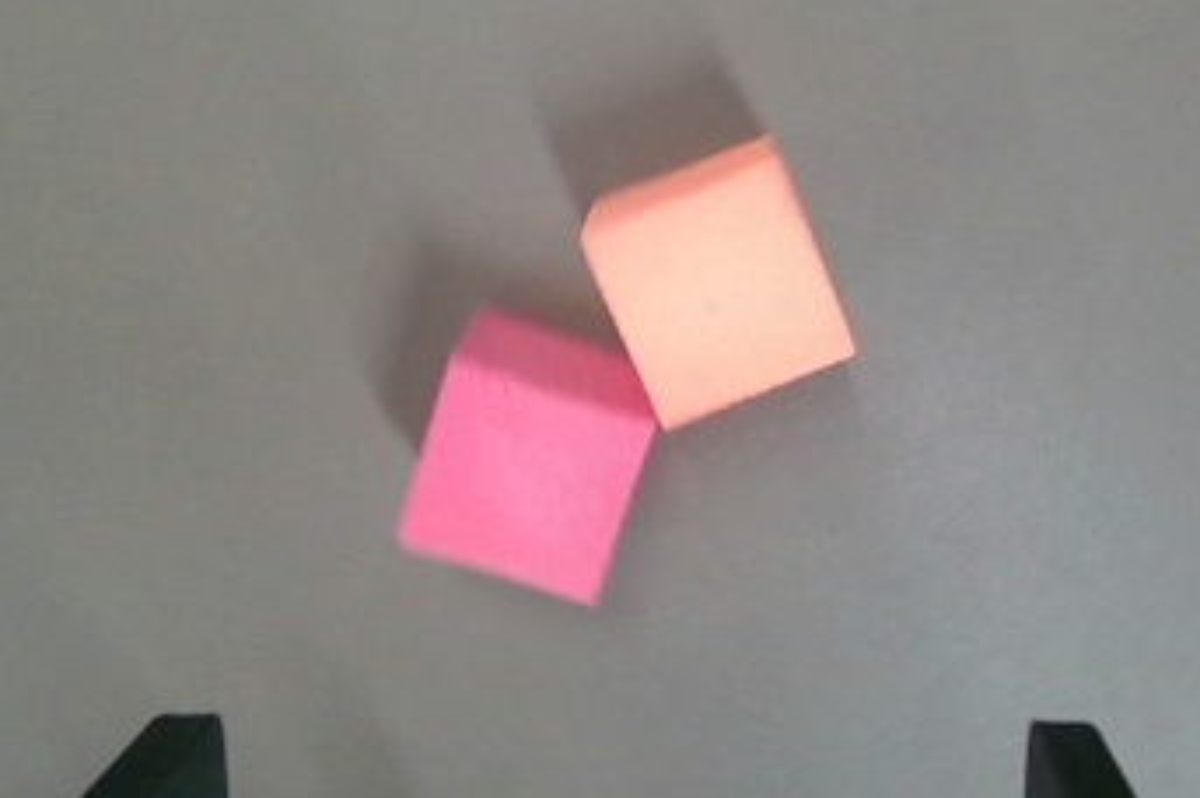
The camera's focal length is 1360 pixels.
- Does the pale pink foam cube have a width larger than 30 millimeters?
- Yes.
